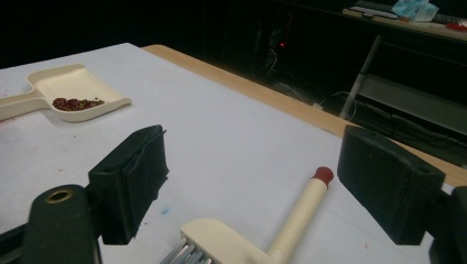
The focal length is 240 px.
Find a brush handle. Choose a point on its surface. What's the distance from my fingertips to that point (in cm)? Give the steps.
Where the fingertips would meet: pixel (252, 145), depth ~ 11.2 cm
Brush handle: pixel (288, 239), depth ~ 21.8 cm
Forward = object depth - fingertip depth = 21.8 - 11.2 = 10.6 cm
Right of the fingertips ~ 4.1 cm
Down from the fingertips ~ 9.2 cm
Straight-line distance = sqrt(forward**2 + right**2 + down**2) = sqrt(10.6**2 + 4.1**2 + 9.2**2) = 14.6 cm
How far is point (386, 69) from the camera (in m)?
1.42
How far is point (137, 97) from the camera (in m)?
0.42
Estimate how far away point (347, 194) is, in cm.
29.5
